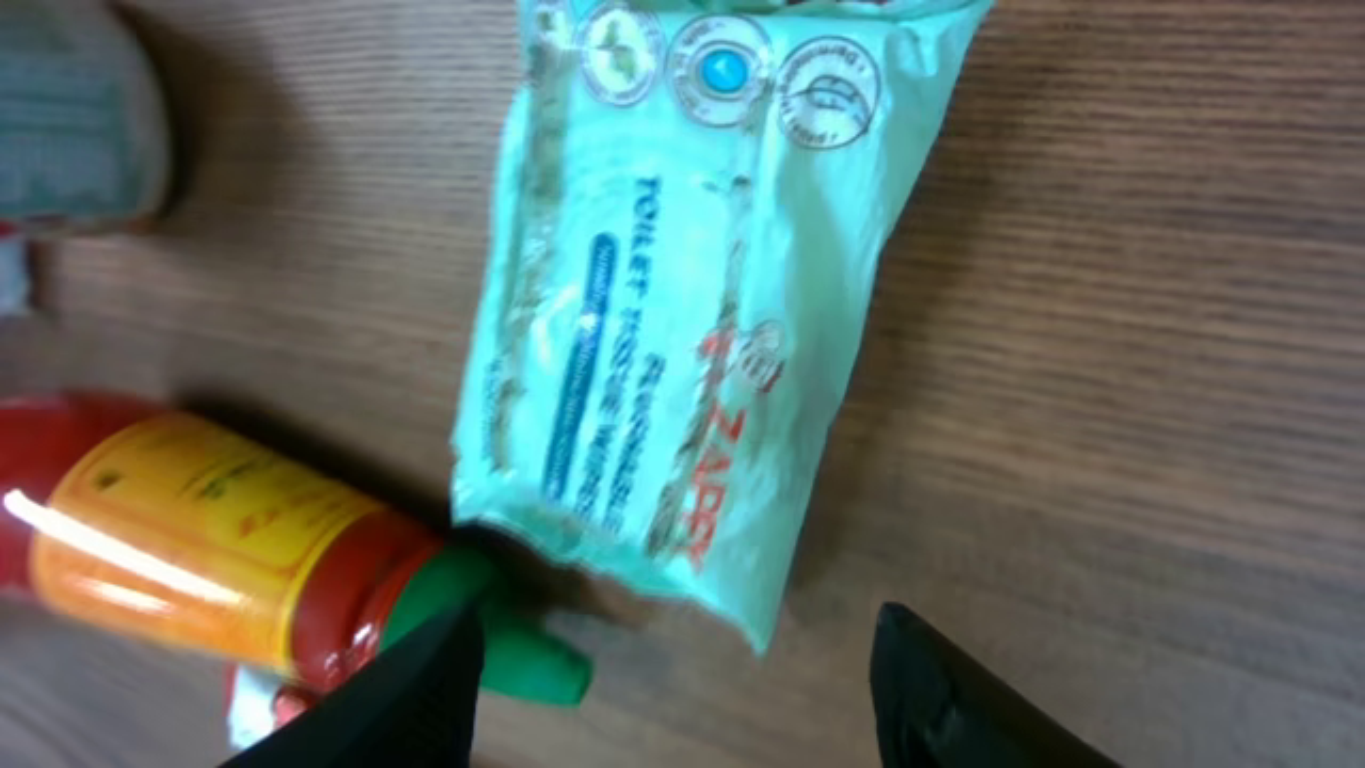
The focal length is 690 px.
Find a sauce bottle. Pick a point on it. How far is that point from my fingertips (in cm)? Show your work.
Where the fingertips would meet: pixel (674, 636), depth ≈ 9.5 cm
Sauce bottle: pixel (182, 540), depth ≈ 15.9 cm
Ahead = object depth - fingertip depth = 15.9 - 9.5 = 6.4 cm
Right of the fingertips ≈ -11.4 cm
Down from the fingertips ≈ 0.2 cm
Distance = sqrt(ahead^2 + right^2 + down^2) = sqrt(6.4^2 + (-11.4)^2 + 0.2^2) = 13.1 cm
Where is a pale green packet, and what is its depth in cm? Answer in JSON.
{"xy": [721, 131], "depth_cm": 9.9}
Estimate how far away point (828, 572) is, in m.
0.14
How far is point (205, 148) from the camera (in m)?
0.19
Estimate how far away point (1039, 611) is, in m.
0.13
